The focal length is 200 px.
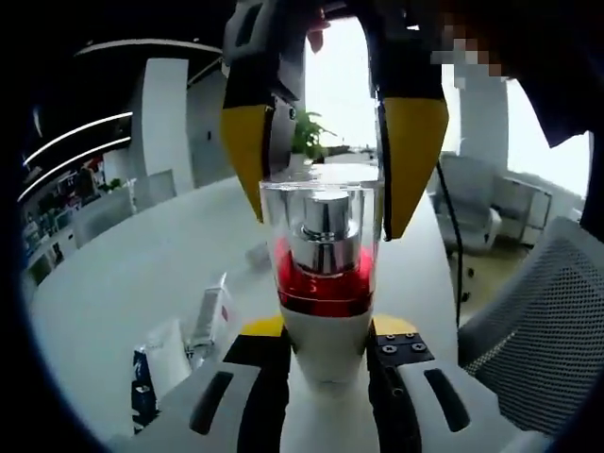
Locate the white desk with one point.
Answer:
(123, 274)

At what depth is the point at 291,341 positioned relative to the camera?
0.089 meters

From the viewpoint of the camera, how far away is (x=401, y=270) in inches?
10.83

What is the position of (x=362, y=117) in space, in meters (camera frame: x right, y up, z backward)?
(0.410, 1.169, -1.775)

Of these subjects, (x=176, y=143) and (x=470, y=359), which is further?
(x=176, y=143)

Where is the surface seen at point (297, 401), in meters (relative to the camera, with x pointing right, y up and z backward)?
(-0.021, -0.139, -0.119)

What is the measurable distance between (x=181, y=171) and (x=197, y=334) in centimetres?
270.5

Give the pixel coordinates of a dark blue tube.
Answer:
(142,389)

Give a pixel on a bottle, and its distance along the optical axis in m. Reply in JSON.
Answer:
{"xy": [324, 274], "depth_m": 0.065}

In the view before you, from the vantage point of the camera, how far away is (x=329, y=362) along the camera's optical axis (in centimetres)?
8.4

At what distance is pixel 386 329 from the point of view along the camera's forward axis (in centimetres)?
8.4

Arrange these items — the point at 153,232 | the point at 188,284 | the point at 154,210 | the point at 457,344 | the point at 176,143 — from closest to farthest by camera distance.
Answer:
the point at 457,344
the point at 188,284
the point at 153,232
the point at 154,210
the point at 176,143

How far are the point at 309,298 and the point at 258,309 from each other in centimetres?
18.1

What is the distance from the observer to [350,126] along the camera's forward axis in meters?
1.858

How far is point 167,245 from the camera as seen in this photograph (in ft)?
1.195

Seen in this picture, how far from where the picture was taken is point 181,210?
0.602m

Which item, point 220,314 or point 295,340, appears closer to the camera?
point 295,340

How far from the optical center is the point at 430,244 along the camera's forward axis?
33.5 cm

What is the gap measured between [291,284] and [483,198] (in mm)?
1589

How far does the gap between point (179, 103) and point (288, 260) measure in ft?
9.539
